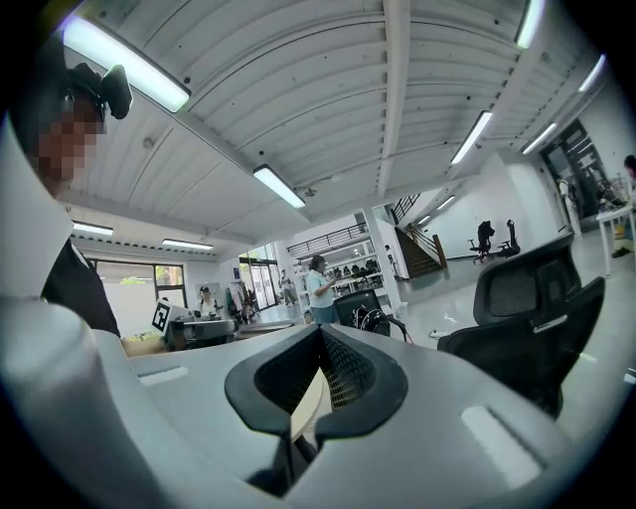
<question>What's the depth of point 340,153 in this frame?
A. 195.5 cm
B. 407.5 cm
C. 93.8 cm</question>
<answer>A</answer>
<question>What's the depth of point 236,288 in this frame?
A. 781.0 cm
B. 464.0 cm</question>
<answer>B</answer>
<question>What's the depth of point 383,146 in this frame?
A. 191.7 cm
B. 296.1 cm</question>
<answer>A</answer>
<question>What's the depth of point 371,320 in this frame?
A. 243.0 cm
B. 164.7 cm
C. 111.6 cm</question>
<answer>C</answer>
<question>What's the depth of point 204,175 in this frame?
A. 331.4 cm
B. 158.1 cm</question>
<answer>B</answer>
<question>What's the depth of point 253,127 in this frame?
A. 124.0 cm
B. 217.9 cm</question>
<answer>A</answer>
